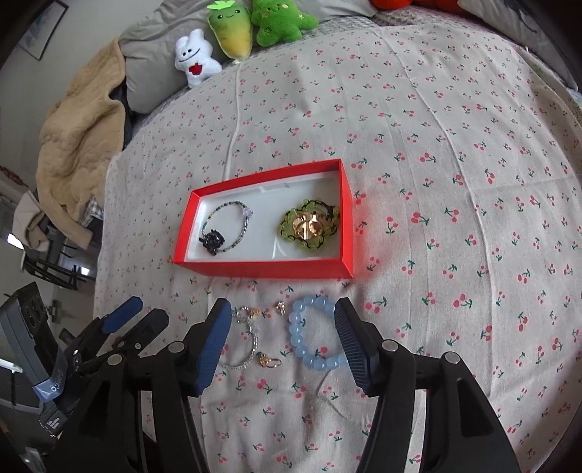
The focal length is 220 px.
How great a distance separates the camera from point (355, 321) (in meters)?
0.091

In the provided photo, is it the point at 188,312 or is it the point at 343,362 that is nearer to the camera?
the point at 343,362

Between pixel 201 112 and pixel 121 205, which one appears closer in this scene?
pixel 201 112

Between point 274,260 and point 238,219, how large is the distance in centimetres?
8.3

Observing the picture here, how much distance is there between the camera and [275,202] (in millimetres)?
217

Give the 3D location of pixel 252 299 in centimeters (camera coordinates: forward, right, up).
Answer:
(23.0, -3.4, -5.8)

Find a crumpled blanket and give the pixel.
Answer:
[80, 145]

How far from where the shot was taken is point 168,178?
37.7 cm

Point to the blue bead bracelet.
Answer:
[313,336]

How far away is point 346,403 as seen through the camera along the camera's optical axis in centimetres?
14.8

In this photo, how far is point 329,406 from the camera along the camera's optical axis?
0.152 metres

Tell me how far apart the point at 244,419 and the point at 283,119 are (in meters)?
0.383

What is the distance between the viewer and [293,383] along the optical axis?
0.590 ft

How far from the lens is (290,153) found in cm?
26.6

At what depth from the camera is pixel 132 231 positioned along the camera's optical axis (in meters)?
0.395

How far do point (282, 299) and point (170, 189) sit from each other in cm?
30.0

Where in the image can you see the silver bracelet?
(247, 338)

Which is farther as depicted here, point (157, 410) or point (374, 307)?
point (374, 307)

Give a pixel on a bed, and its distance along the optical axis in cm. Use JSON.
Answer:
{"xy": [436, 145], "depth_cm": 18.8}

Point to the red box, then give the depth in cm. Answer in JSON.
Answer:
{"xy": [267, 269], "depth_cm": 19.5}

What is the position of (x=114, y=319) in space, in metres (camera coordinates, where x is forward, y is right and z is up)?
(0.180, -0.185, -0.080)

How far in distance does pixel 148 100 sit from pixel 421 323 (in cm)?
98.7
